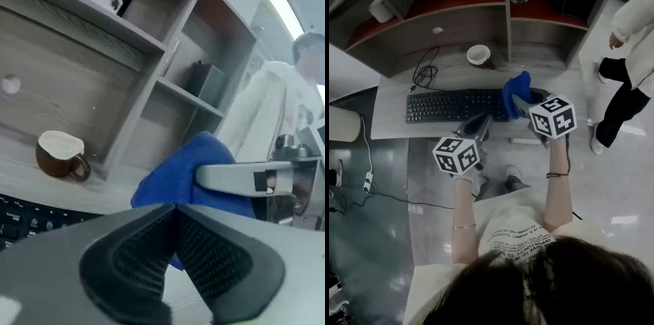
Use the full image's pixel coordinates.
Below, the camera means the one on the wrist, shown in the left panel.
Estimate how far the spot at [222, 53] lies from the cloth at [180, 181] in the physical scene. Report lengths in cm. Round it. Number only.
54
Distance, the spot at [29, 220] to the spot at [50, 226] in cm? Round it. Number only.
3
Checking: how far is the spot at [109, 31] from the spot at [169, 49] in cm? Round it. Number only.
16
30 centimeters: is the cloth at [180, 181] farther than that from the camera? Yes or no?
no
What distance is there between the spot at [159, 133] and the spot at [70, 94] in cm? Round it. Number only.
30
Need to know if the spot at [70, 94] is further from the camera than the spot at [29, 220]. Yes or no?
yes
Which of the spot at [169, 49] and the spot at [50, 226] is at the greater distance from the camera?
spot at [169, 49]
